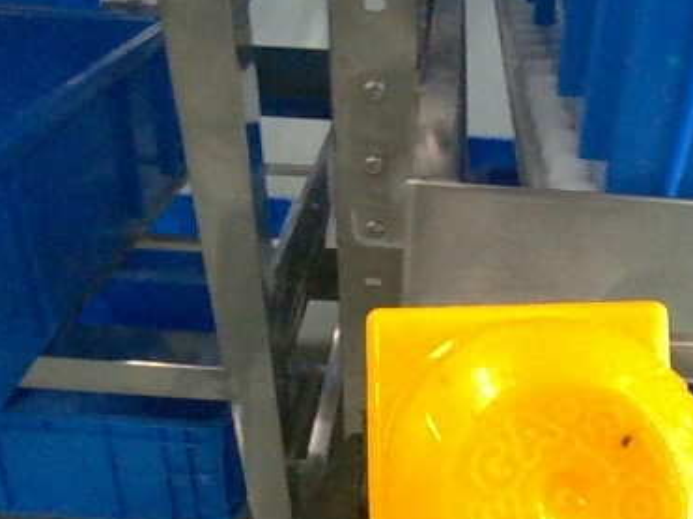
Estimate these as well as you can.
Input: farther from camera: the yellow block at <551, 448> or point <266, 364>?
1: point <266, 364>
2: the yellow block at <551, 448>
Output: 1: point <266, 364>
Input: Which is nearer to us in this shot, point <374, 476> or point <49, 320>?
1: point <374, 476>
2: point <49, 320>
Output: 1: point <374, 476>
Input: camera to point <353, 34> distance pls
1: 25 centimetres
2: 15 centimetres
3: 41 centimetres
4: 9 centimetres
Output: 3: 41 centimetres
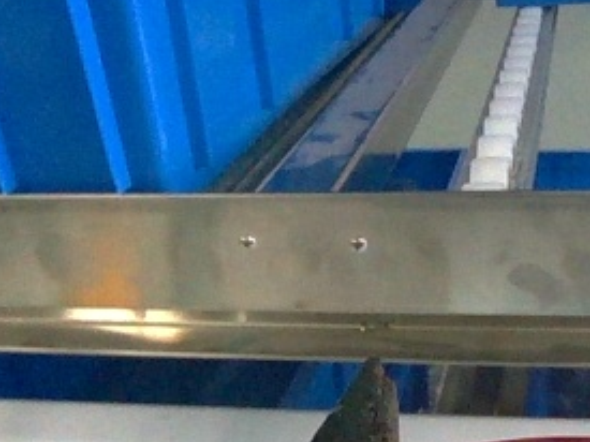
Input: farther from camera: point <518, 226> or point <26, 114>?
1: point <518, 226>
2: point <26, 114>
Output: 2: point <26, 114>
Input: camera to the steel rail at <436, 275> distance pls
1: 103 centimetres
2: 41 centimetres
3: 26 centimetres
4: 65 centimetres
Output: 2: 41 centimetres
